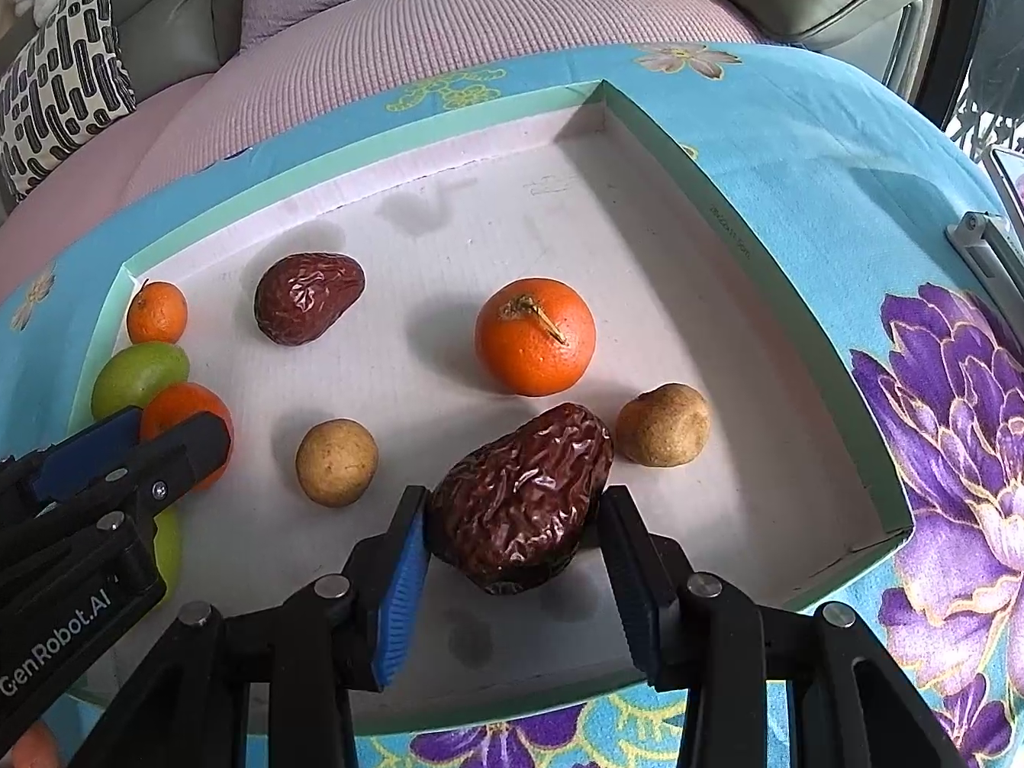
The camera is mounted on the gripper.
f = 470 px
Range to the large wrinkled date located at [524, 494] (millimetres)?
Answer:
104 mm.
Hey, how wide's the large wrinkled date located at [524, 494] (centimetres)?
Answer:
3.3 cm.
